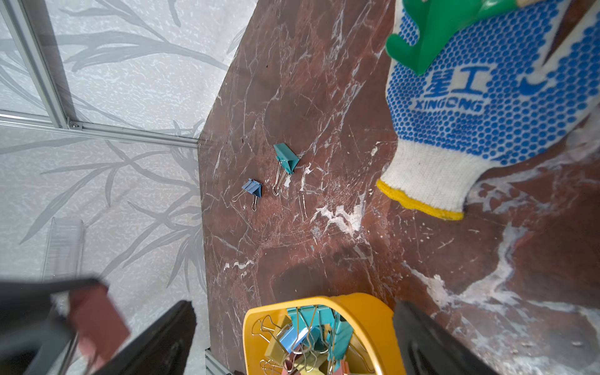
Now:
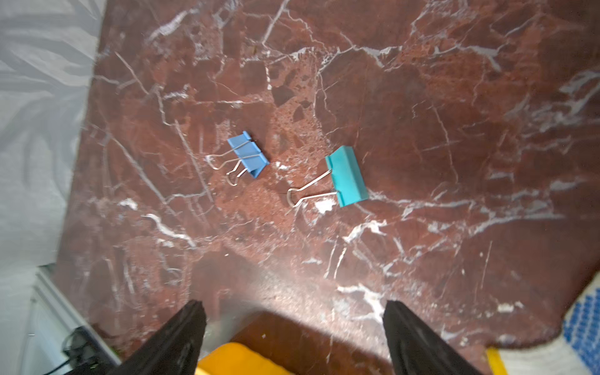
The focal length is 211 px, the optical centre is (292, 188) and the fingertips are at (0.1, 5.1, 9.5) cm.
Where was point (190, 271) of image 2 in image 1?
[256, 281]
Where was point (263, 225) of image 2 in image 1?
[272, 219]
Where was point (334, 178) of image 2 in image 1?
[282, 163]
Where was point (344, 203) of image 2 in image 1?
[292, 171]
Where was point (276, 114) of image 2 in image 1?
[257, 159]
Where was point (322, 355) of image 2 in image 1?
[322, 273]
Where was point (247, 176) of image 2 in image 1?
[257, 200]
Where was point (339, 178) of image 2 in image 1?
[281, 160]
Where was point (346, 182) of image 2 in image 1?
[282, 159]
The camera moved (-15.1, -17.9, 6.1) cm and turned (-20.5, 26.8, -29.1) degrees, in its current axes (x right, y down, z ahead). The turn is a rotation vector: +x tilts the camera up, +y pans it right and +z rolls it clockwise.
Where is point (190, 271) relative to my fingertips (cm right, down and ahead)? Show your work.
Match in image 1: (256, 281)
Lens distortion: small
Without the rotation = (256, 281) rotated by (20.5, -26.8, 29.1) degrees = (115, 153)
Parallax in y = 153 - 271 = -118 px
Pixels from centre = 153 - 188 = -35 px
Depth = (focal length * move down - pixels from centre * move ahead) / parallax = (211 * (-17.9) - (-35) * 6.1) / (-118) = (-3776.9 - (-213.5)) / (-118) = -3563.4 / (-118) = 30.2 cm
Right of the camera ~ -14.7 cm
Down from the camera ~ 11.1 cm
From the fingertips = (right, down, depth) - fingertips = (-14.7, 11.1, 30.2) - (0.1, 5.1, 9.5) = (-14.8, 6.0, 20.7) cm
If I closed now, would that point be between the fingertips? no
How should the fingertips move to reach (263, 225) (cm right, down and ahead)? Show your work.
Match in image 1: (272, 219)
Lens distortion: small
Without the rotation = (272, 219) rotated by (20.5, -26.8, 29.1) degrees = (166, 97)
Parallax in y = 97 - 225 = -128 px
Pixels from centre = 97 - 188 = -91 px
Depth = (focal length * move down - pixels from centre * move ahead) / parallax = (211 * (-17.9) - (-91) * 6.1) / (-128) = (-3776.9 - (-555.1)) / (-128) = -3221.8 / (-128) = 25.2 cm
Right of the camera ~ -3.5 cm
Down from the camera ~ 4.1 cm
From the fingertips = (right, down, depth) - fingertips = (-3.5, 4.1, 25.2) - (0.1, 5.1, 9.5) = (-3.6, -1.0, 15.7) cm
If I closed now, would that point be between the fingertips? no
